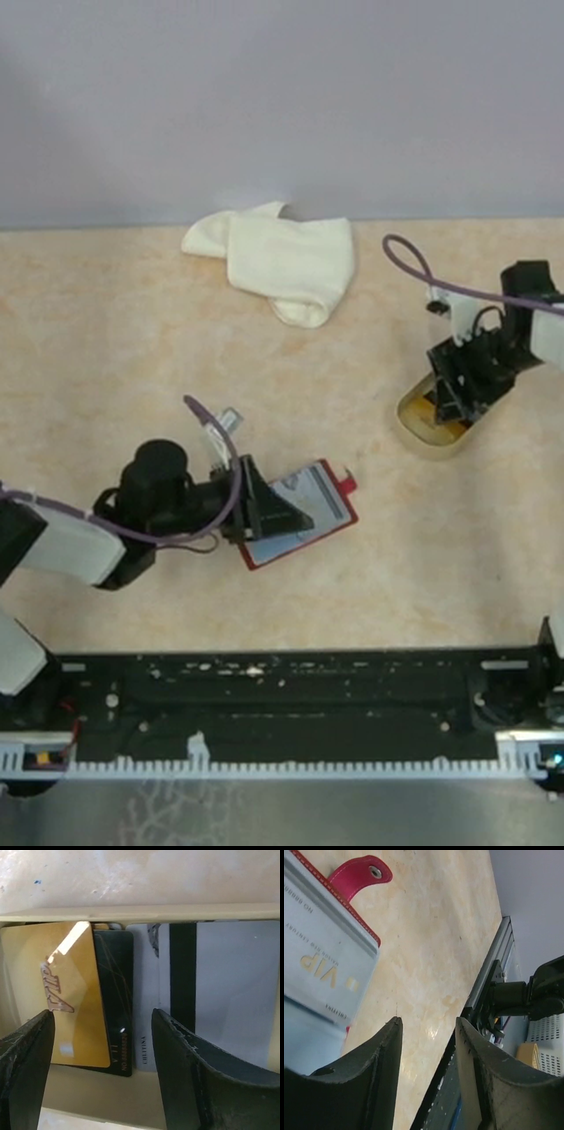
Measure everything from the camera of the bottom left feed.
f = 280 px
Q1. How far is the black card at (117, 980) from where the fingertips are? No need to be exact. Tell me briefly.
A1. Looks like 2 cm.

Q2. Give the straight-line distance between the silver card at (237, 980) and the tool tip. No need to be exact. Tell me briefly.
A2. I estimate 7 cm.

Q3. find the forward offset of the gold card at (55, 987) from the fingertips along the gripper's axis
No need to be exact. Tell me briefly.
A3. 1 cm forward.

